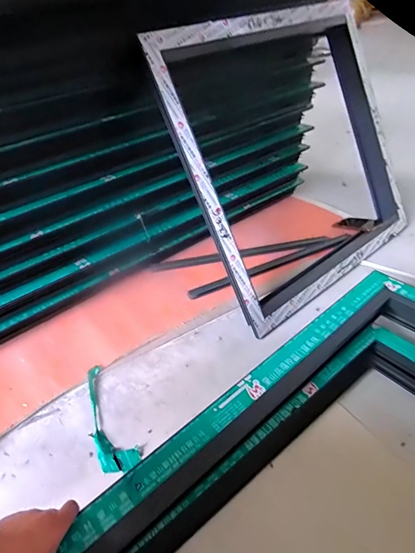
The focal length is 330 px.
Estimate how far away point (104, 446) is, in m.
0.688
